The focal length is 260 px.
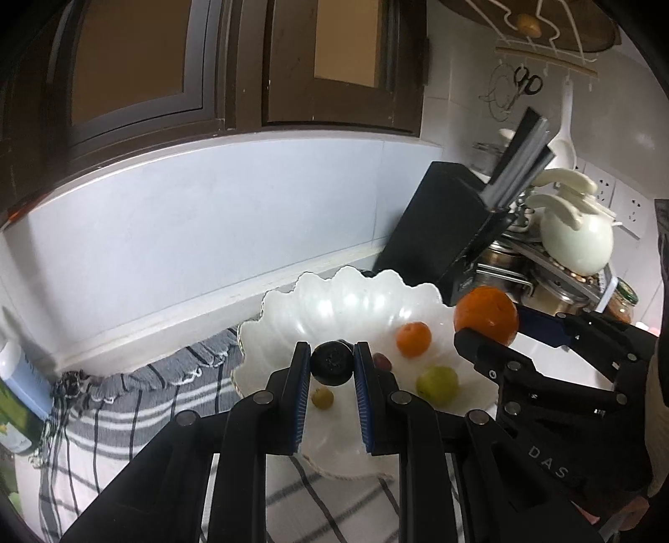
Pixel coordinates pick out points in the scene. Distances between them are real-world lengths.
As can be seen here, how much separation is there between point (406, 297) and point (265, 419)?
1.029ft

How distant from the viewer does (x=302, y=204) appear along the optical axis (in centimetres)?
34.2

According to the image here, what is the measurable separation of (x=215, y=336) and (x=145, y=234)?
0.166 meters

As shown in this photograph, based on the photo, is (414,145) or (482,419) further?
(414,145)

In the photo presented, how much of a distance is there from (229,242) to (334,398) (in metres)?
0.227

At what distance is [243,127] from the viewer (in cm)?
29.3

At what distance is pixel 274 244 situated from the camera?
351mm

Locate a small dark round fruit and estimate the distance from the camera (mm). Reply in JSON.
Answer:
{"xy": [331, 361], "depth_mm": 118}

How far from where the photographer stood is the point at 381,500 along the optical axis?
0.576 feet

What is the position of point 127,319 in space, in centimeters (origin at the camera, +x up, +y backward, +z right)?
(-4.6, -25.9, -26.9)

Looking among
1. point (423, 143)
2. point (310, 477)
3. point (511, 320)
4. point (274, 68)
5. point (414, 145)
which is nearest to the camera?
point (511, 320)

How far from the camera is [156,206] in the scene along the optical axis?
22.5 cm

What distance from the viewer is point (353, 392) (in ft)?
0.894

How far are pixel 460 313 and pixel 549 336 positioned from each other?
67 mm

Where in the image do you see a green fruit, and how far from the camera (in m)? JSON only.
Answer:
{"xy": [436, 384], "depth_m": 0.235}

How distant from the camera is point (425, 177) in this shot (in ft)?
1.002

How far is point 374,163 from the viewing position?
375mm

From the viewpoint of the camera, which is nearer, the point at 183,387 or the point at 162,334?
the point at 183,387

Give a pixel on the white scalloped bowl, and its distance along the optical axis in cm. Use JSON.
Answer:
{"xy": [326, 305], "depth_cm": 35.1}

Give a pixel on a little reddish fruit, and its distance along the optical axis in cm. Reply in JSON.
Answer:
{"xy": [381, 360], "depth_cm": 29.4}

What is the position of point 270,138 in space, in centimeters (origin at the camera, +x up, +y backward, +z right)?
(18.0, -27.5, -7.6)

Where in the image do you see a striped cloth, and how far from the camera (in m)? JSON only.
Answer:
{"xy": [125, 401], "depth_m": 0.221}
